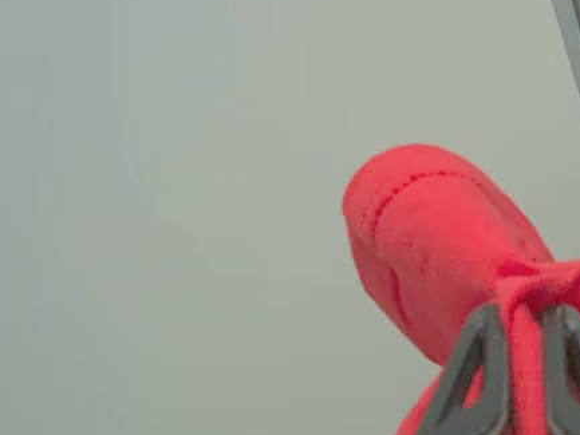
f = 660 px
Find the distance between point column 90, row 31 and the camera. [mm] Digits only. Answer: 451
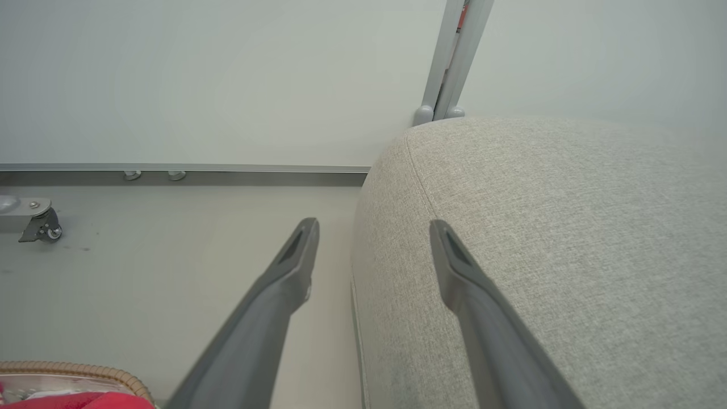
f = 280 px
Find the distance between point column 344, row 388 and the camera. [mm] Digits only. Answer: 395
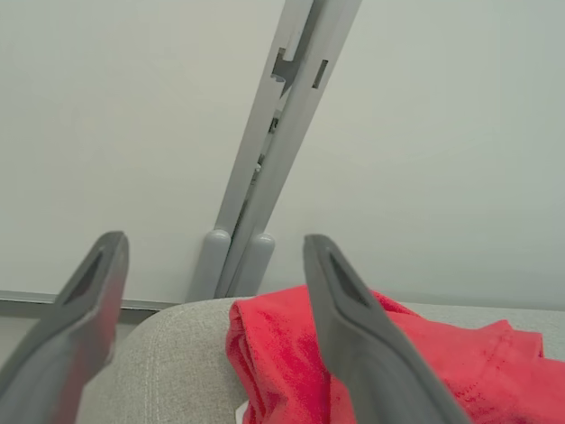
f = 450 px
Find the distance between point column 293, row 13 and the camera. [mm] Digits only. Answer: 489
